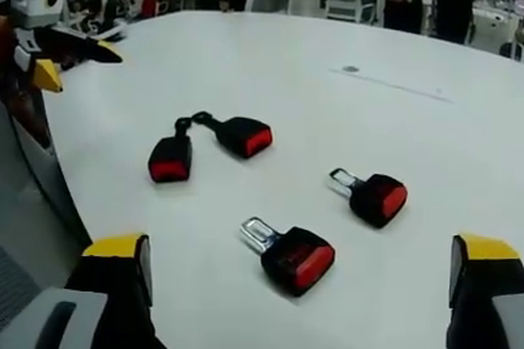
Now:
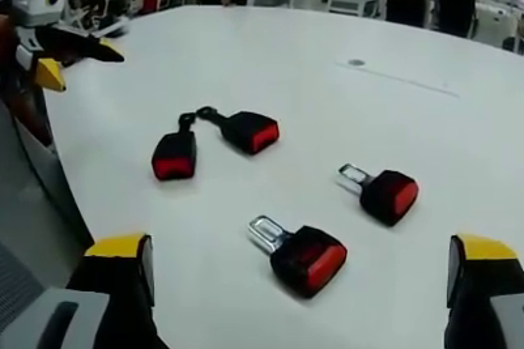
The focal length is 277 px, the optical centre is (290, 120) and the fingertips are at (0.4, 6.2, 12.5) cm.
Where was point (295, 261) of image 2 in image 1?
[284, 261]
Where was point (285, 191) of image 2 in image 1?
[277, 194]
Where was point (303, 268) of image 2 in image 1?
[292, 268]
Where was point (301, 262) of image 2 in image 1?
[289, 261]
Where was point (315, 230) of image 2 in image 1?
[304, 231]
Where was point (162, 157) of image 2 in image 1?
[158, 160]
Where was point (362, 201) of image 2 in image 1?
[352, 204]
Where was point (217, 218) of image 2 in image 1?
[211, 220]
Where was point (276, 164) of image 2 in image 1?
[269, 167]
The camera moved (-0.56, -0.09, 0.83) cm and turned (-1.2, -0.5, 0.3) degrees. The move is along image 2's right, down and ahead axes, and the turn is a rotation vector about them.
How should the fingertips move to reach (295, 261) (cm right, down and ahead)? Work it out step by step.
Match in image 1: (284, 261)
Lens distortion: too large to triangulate
Depth by eye ≈ 19.0 cm
Right of the camera ≈ 0.4 cm
Down from the camera ≈ 10.7 cm
Offset = (right, down, depth) − fingertips = (0.4, 10.7, 19.0) − (0.4, 6.2, 12.5) = (0.0, 4.5, 6.5) cm
Would closing now pinch that exact spot? no
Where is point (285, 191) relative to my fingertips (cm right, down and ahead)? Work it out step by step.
Match in image 1: (277, 194)
Lens distortion: small
With the camera's turn undone = (277, 194) rotated by (1.2, 0.5, -0.3) degrees = (280, 188)
Disparity in x = 280 − 285 = -5 px, too small to triangulate
Depth by eye ≈ 29.1 cm
Right of the camera ≈ -0.6 cm
Down from the camera ≈ 7.7 cm
Offset = (right, down, depth) − fingertips = (-0.6, 7.7, 29.1) − (0.4, 6.2, 12.5) = (-1.0, 1.5, 16.6) cm
Would closing now pinch that exact spot? no
